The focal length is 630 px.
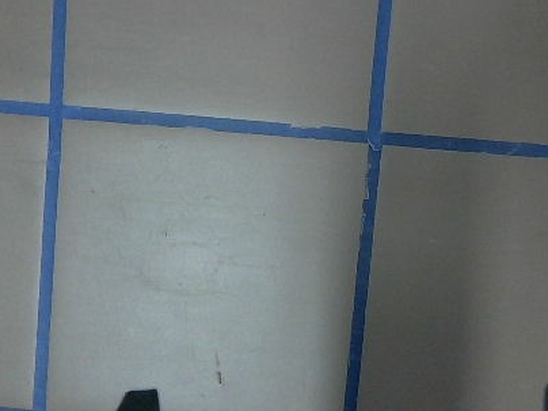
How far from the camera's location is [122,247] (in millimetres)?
485

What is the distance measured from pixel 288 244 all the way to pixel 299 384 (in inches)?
4.31

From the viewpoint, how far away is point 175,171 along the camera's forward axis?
475 millimetres

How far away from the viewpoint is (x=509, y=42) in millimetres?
446

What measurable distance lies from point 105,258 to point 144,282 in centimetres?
3.5

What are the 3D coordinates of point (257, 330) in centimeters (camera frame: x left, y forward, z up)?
(1.3, 48.8, -9.5)

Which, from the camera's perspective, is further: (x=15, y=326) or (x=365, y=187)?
(x=15, y=326)

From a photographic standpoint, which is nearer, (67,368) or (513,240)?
(513,240)

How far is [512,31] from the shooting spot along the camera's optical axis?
0.445 meters

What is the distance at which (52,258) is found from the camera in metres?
0.490

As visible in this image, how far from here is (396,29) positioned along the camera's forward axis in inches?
17.70

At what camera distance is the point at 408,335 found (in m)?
0.481

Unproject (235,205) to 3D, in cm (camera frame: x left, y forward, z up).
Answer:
(2.9, 47.5, 0.0)

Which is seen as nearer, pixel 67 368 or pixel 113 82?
pixel 113 82

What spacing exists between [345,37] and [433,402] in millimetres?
285

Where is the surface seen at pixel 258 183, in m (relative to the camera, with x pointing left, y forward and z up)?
(0.012, 0.472, 0.016)

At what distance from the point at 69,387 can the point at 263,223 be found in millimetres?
199

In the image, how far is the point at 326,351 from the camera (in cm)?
48.6

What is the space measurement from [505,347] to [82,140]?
1.170 ft

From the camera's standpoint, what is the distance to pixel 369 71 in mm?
455

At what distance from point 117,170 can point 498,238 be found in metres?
0.291
